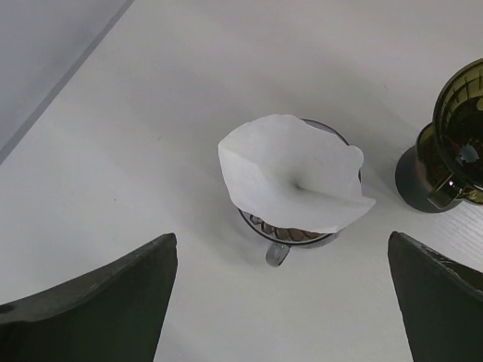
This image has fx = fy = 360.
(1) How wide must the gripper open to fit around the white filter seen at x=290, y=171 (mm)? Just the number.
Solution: 84
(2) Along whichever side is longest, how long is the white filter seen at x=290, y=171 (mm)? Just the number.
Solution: 131
